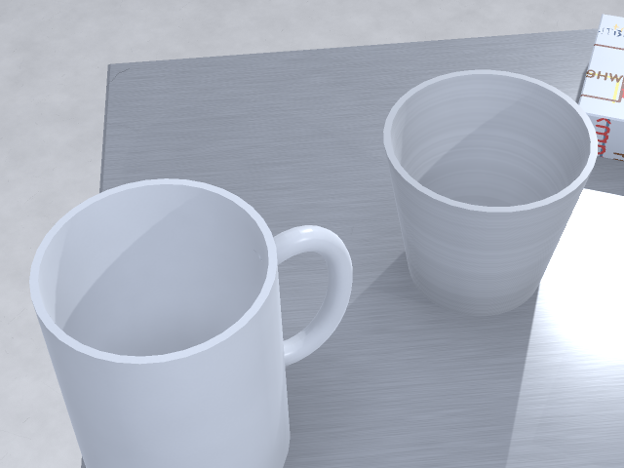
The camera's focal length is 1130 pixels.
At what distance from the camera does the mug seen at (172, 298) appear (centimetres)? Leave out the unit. 46.7
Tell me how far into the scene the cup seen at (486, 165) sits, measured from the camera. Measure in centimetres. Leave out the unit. 53.0
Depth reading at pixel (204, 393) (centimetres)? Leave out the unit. 38.1
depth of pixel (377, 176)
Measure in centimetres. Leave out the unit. 57.5
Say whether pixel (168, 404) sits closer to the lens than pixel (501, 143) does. yes
